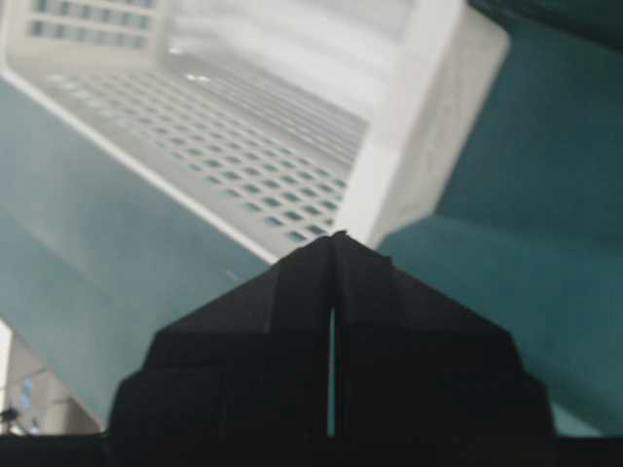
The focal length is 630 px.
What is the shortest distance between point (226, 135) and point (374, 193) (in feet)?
0.553

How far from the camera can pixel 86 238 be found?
21.48 inches

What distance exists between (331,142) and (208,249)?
12.7cm

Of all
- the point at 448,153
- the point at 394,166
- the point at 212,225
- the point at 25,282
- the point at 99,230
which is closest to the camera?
the point at 394,166

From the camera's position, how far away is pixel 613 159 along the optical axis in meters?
0.302

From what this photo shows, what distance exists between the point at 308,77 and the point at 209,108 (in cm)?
6.8

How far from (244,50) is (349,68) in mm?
85

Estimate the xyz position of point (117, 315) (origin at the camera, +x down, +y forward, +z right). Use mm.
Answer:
(62, 534, -161)

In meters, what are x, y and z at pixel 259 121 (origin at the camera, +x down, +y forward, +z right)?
(-0.082, 0.426, -0.032)

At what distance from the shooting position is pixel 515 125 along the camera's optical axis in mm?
329

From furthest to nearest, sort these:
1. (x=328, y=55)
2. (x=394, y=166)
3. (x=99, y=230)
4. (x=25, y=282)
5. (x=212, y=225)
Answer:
(x=25, y=282) > (x=99, y=230) > (x=212, y=225) > (x=328, y=55) > (x=394, y=166)

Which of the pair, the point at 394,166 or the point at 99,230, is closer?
the point at 394,166

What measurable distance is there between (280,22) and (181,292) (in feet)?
0.688

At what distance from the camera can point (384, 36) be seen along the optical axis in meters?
0.367

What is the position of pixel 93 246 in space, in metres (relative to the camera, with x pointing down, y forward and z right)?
(0.003, 0.540, -0.182)

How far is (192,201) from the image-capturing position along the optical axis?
0.986 ft

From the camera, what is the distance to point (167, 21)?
1.494 ft

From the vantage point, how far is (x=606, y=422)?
316mm

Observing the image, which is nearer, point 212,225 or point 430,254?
point 430,254

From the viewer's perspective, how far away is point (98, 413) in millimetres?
568

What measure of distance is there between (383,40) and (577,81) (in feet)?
0.371

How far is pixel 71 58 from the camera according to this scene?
1.362ft
